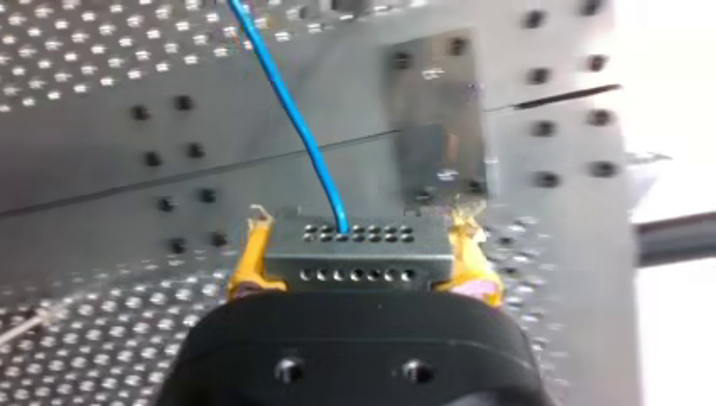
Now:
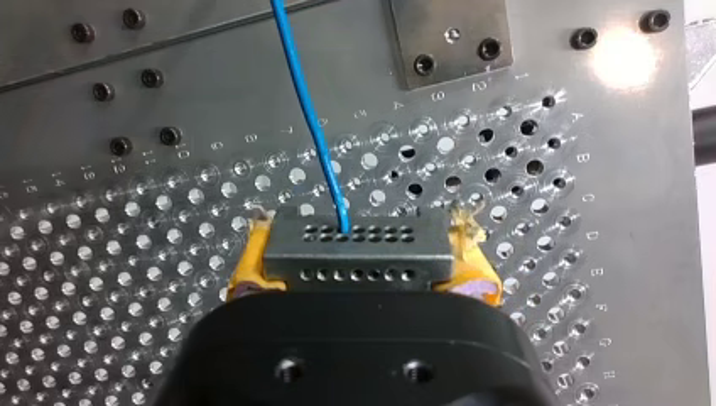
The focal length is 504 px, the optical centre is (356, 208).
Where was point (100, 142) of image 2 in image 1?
[161, 242]
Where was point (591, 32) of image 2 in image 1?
[555, 176]
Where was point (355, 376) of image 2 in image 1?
on the gripper
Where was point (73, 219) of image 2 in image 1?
[132, 301]
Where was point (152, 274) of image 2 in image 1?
hidden
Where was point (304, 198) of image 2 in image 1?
hidden
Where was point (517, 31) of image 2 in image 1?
[498, 172]
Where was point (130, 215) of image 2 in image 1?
[182, 299]
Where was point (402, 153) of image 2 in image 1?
hidden
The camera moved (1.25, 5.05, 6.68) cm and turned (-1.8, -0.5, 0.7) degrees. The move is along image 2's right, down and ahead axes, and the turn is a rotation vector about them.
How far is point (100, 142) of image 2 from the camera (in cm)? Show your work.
Same point in image 1: (161, 242)
Lens distortion: small
Without the rotation = (161, 242) rotated by (1.8, 0.5, -0.7) degrees = (167, 228)
Parallax in y = 228 - 142 = 86 px
Pixels from centre = 228 - 208 = 20 px
Depth = (focal length × move down - pixels from centre × move ahead) / parallax = (504 × 5.05 - 20 × 6.68) / 86 = (2545.2 - 133.6) / 86 = 2411.6 / 86 = 28.0 cm
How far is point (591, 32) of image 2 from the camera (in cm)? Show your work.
Same point in image 1: (555, 176)
Lens distortion: small
Without the rotation = (555, 176) rotated by (1.8, 0.5, -0.7) degrees = (560, 157)
Parallax in y = 157 - 32 = 125 px
Pixels from centre = 157 - 208 = -51 px
Depth = (focal length × move down - pixels from centre × move ahead) / parallax = (504 × 5.05 - (-51) × 6.68) / 125 = (2545.2 - (-340.68)) / 125 = 2885.88 / 125 = 23.1 cm
